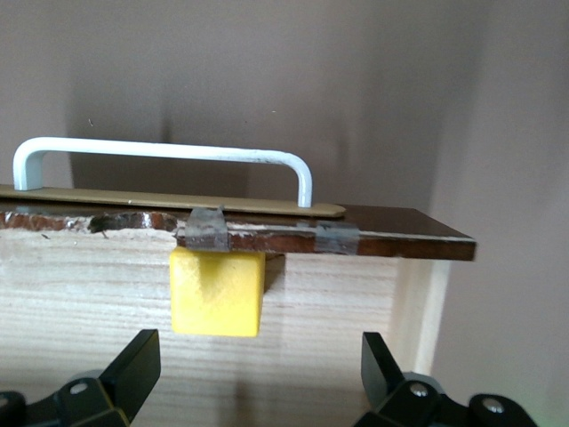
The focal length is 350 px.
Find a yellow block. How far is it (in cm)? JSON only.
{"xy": [216, 286], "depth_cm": 18.8}
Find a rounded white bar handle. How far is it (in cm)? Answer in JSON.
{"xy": [28, 178], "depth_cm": 19.6}
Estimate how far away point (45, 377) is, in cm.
26.5
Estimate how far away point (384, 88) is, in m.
0.316
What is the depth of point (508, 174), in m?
0.337
